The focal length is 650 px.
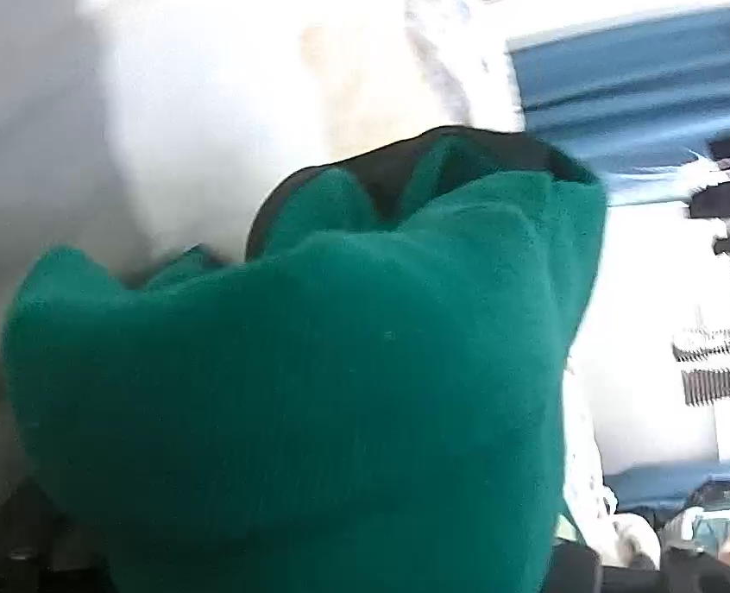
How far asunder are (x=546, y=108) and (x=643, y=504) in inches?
59.21

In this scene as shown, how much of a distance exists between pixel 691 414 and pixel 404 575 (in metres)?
2.561

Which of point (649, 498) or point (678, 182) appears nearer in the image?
point (678, 182)

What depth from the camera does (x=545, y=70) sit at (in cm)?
207.0

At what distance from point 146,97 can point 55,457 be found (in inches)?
6.21

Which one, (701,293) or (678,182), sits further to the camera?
(701,293)

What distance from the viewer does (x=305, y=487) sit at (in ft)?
0.198

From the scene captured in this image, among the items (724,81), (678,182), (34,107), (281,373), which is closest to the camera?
(281,373)

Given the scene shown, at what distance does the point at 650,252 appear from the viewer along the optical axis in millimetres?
2155

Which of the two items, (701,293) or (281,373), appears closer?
(281,373)

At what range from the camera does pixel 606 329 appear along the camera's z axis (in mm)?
2295

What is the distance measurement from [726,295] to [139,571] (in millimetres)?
2404

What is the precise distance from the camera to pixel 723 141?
1.729 metres

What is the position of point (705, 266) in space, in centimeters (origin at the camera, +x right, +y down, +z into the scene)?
(121.7, -13.3, 207.9)

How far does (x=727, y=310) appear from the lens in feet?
6.828

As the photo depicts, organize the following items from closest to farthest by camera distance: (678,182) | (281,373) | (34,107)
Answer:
(281,373) < (34,107) < (678,182)

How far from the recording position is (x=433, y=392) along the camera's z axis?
62 mm

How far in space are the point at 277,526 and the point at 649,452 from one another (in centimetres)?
264.6

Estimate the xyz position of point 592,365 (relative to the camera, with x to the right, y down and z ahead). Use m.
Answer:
(0.872, 0.252, 2.353)

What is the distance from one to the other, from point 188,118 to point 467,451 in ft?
0.604

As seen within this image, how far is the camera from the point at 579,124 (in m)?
2.084

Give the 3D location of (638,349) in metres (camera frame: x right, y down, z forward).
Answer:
(1.030, 0.181, 2.270)

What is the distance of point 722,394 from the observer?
5.546 feet
